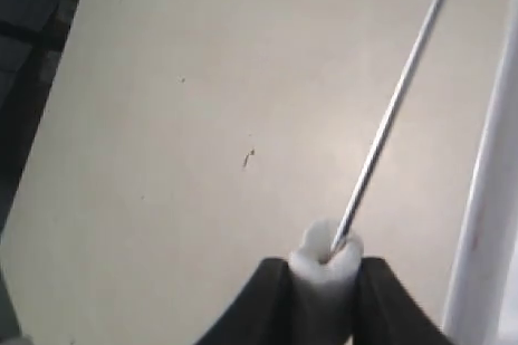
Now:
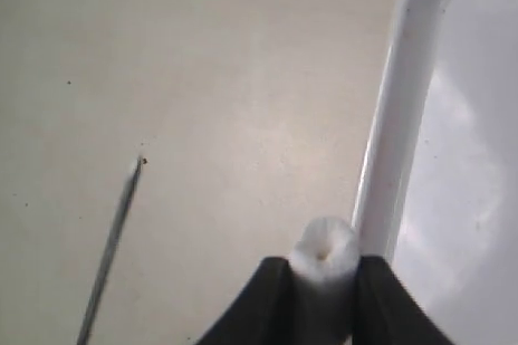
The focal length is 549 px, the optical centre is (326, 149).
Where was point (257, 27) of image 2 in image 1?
[363, 12]
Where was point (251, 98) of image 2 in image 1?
[358, 84]
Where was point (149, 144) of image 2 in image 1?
[255, 135]
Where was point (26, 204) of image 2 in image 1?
[143, 198]
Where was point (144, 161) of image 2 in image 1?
[252, 152]
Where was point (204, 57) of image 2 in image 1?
[310, 47]
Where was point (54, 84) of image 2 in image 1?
[167, 84]
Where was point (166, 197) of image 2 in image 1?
[274, 186]
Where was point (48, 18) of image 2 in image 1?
[162, 23]
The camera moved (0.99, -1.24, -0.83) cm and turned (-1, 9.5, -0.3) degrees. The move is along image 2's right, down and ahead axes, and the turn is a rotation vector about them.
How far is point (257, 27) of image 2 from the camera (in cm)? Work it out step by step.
Match in image 1: (363, 12)
Lens distortion: small
Without the rotation = (363, 12) rotated by (1, -9.5, 0.3) degrees = (272, 1)
Parallax in y = 1 - 27 = -26 px
Pixels from centre = 1 - 149 = -148 px
Depth = (focal length * move down - pixels from centre * move ahead) / parallax = (549 * (-1.24) - (-148) * (-0.83)) / (-26) = (-680.76 - 122.84) / (-26) = -803.6 / (-26) = 30.9 cm
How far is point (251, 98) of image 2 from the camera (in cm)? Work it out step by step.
Match in image 1: (358, 84)
Lens distortion: small
Without the rotation = (358, 84) rotated by (1, -9.5, 0.3) degrees = (267, 74)
Parallax in y = 74 - 98 = -24 px
Pixels from centre = 74 - 149 = -75 px
Depth = (focal length * move down - pixels from centre * move ahead) / parallax = (549 * (-1.24) - (-75) * (-0.83)) / (-24) = (-680.76 - 62.25) / (-24) = -743.01 / (-24) = 31.0 cm
